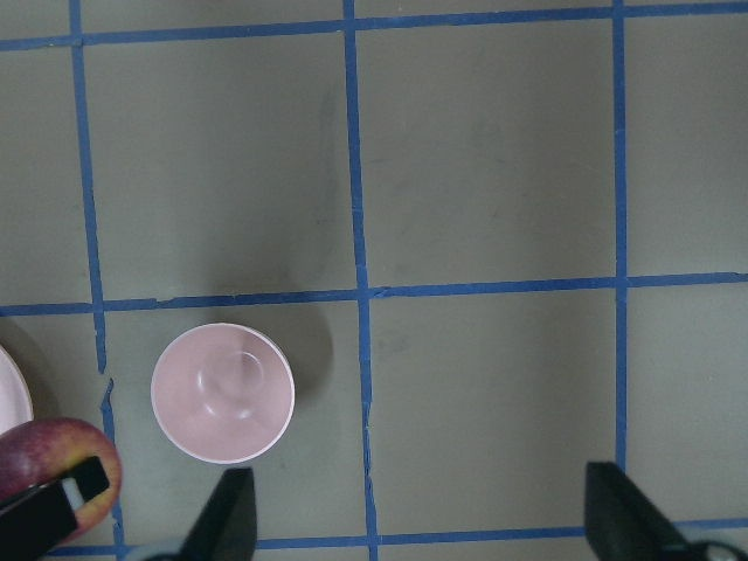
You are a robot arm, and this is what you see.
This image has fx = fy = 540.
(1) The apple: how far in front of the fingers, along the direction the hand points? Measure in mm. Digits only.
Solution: 146
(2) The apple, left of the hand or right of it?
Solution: left
